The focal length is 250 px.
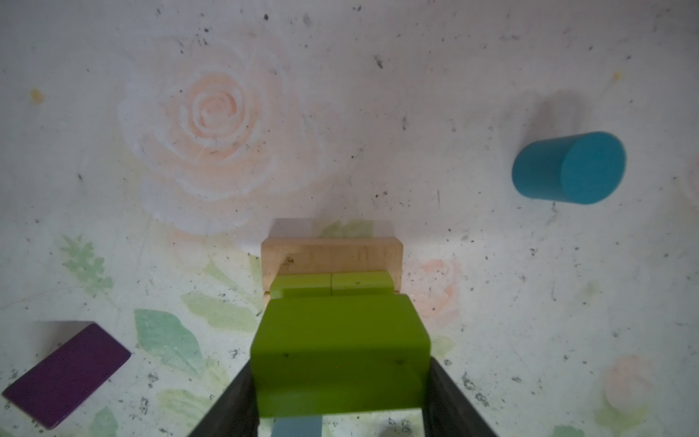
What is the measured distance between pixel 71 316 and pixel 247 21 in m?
0.186

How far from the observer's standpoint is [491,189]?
0.139 metres

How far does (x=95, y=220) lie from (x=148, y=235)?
29mm

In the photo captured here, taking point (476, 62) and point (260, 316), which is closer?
point (476, 62)

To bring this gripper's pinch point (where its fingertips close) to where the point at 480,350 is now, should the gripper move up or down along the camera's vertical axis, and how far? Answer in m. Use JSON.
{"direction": "down", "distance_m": 0.023}

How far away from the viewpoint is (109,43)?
0.389 ft

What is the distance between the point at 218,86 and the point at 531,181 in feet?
0.546

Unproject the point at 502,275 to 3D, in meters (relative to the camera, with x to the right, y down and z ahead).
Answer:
(0.098, 0.025, 0.150)

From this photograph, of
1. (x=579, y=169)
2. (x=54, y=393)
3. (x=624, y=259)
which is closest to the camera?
(x=579, y=169)

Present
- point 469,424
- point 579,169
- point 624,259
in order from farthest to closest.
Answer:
point 624,259, point 579,169, point 469,424

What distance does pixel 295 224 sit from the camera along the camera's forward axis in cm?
13.9

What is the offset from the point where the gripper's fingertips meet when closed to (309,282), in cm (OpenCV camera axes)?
(-1.5, -2.7, 2.5)

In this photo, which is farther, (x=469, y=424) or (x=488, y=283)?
(x=488, y=283)

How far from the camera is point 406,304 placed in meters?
0.101

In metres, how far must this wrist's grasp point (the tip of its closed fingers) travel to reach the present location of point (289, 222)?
0.077

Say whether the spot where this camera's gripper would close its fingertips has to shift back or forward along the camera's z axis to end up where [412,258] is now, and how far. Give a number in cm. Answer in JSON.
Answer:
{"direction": "forward", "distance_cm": 5.2}

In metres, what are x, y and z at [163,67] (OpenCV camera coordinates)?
(-0.089, -0.076, 0.121)

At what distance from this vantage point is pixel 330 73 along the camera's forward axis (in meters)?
0.124

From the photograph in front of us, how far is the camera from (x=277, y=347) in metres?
0.080

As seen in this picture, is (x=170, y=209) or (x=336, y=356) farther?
(x=170, y=209)

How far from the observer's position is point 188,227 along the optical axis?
0.138 m

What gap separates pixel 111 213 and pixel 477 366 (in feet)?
0.782

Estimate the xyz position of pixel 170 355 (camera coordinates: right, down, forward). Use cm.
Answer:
(-10.8, 7.3, 15.4)

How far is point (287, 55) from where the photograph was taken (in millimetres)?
122

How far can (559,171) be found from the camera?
0.109 metres

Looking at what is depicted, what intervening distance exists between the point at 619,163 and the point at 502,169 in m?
0.044
